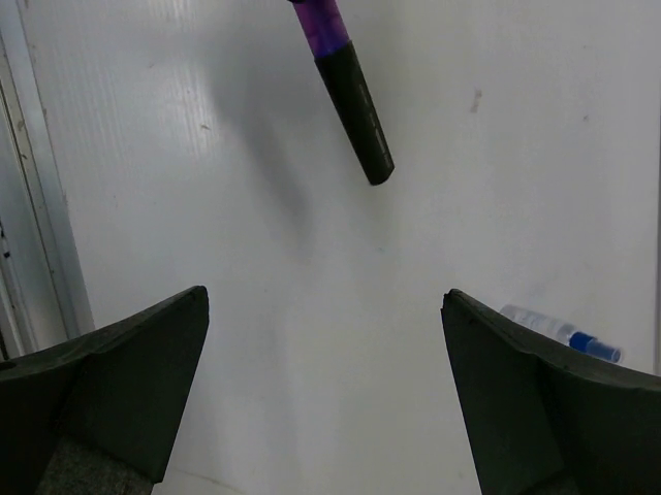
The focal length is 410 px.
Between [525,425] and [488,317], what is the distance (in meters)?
0.033

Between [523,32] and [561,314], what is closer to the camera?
[523,32]

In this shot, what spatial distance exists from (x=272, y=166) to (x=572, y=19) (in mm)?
394

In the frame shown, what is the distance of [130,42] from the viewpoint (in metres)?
0.300

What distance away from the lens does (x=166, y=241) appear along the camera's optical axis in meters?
0.327

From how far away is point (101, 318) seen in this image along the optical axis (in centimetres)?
31.5

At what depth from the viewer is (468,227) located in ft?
1.440

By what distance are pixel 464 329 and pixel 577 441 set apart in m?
0.059

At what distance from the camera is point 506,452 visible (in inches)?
3.60

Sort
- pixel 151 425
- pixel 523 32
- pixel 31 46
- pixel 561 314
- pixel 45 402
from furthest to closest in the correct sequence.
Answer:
pixel 561 314, pixel 523 32, pixel 31 46, pixel 151 425, pixel 45 402

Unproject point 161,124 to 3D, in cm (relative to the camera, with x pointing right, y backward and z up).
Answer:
(-13.9, -31.5, 9.4)

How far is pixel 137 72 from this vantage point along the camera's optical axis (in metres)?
0.304

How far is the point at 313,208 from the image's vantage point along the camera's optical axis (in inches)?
14.55

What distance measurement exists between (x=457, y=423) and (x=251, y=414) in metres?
0.243

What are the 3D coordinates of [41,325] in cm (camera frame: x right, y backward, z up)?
(-22.7, -30.5, -6.2)

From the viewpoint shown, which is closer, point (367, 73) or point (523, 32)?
point (367, 73)

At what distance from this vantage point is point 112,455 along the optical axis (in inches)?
3.48

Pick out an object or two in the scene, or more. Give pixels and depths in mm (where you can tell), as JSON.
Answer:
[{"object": "tiny clear blue-capped bottle", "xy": [563, 332]}, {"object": "marker", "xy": [351, 93], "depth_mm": 200}]
